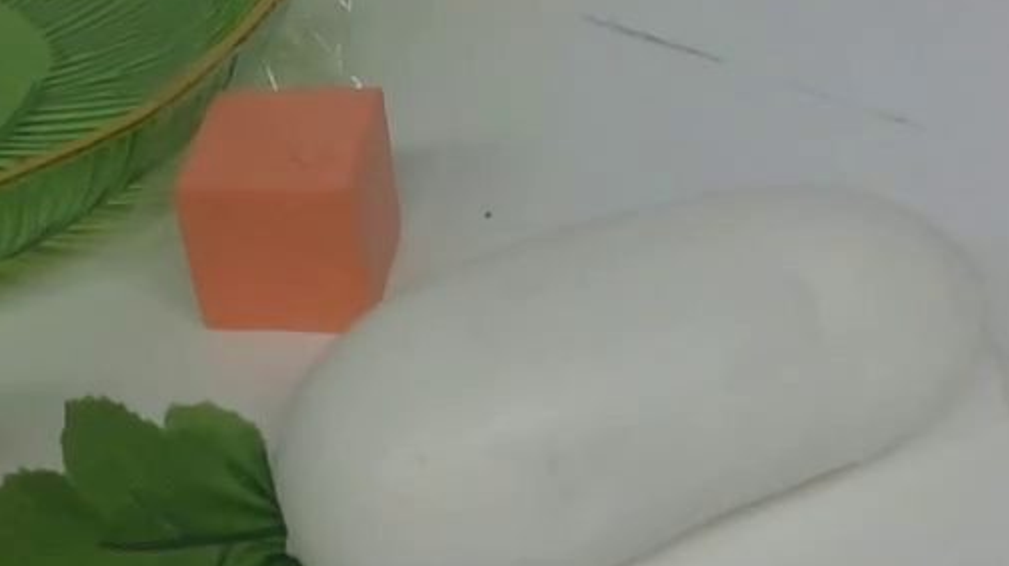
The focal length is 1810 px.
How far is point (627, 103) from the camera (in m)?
0.42
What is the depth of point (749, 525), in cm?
31.6
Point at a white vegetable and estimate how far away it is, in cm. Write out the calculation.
Position in the image: (629, 391)
Opposite edges: (287, 524), (956, 246)
Apparent size = √((956 - 287)² + (524 - 246)²) = 724 px
Physical size ≈ 12.4 cm
Distance = focal length × physical size / apparent size = 1810 × 12.4 / 724 = 31.0 cm
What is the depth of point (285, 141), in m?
0.36
